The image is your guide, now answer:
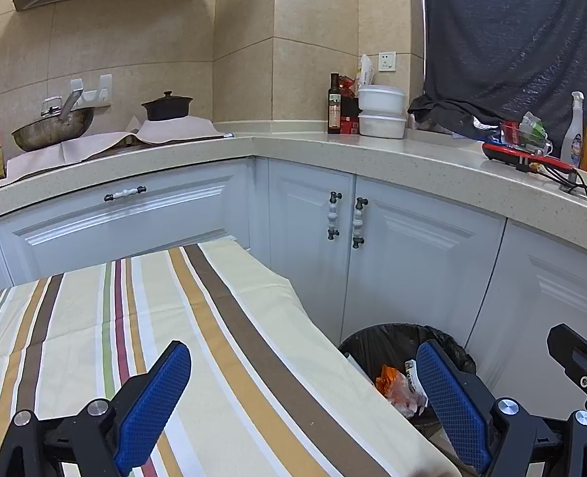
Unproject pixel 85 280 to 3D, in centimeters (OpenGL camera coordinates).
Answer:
(-36.5, -6.6, -43.9)

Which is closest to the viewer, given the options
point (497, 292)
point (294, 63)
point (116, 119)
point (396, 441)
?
point (396, 441)

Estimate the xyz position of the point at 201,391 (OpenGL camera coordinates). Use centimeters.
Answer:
(-8.9, -14.3, -25.2)

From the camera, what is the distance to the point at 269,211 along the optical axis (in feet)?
3.111

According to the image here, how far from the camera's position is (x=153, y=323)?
13.59 inches

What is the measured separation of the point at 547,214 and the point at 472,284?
207 mm

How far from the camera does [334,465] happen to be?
0.598ft

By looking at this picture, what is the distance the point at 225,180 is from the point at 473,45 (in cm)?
104.2

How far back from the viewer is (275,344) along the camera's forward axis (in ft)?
1.044

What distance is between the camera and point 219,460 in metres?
0.185

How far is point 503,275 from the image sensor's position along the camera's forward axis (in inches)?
17.18

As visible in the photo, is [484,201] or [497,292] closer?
[484,201]

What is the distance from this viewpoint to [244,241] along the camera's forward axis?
3.329 ft

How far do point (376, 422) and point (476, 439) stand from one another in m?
0.194

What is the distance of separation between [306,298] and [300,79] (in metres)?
0.778

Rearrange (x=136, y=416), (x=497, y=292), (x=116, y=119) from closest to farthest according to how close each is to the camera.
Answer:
(x=136, y=416) → (x=497, y=292) → (x=116, y=119)

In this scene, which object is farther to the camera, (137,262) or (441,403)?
(137,262)

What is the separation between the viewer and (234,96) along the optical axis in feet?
3.789

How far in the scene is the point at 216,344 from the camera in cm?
31.6

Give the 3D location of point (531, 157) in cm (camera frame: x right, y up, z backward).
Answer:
(55.8, 20.7, -54.1)

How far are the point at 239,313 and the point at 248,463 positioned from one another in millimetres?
204

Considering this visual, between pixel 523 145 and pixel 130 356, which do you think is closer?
pixel 130 356

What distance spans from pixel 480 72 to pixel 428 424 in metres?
1.121
